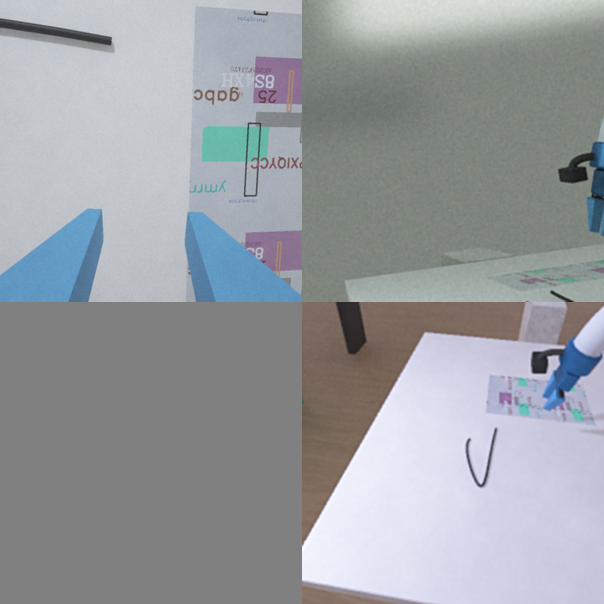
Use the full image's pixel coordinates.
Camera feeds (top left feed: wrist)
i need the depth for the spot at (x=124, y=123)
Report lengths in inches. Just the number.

6.9

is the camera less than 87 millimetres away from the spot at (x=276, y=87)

Nope

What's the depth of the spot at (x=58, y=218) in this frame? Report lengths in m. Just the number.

0.174

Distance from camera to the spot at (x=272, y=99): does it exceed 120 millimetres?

Yep

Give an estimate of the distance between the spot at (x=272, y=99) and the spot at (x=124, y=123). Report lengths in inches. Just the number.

5.0

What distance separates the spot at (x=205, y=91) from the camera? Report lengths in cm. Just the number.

18.3

